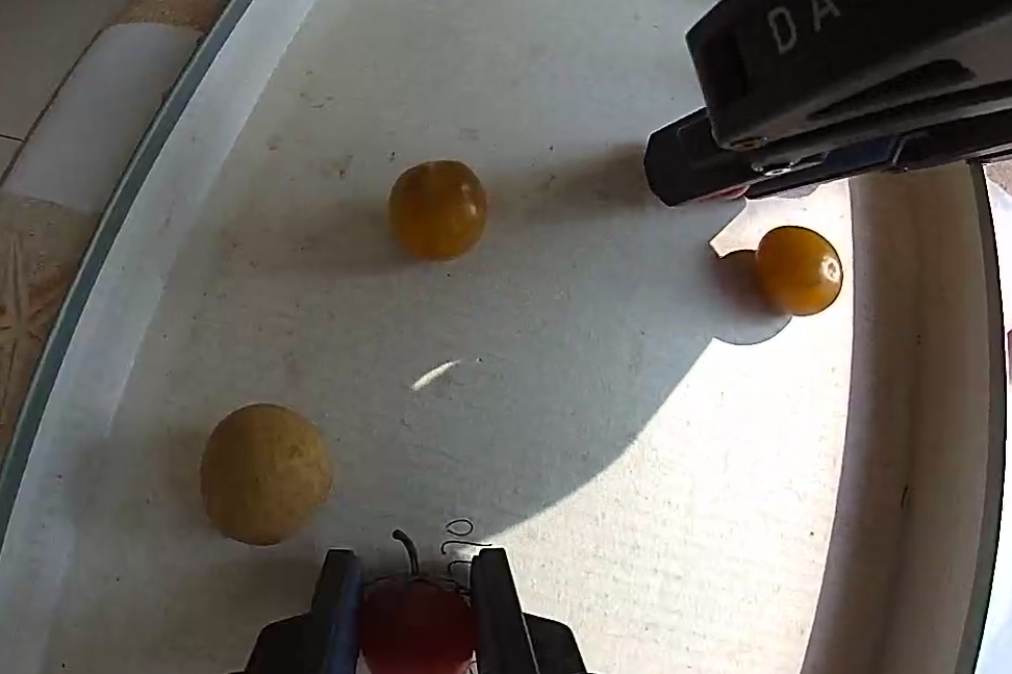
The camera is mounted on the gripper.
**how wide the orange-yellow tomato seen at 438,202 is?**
2.1 centimetres.

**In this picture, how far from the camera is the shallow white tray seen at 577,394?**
13.9 centimetres.

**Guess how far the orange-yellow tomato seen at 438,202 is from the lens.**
12.8 centimetres.

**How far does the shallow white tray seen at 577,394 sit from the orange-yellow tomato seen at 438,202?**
5.1 centimetres.

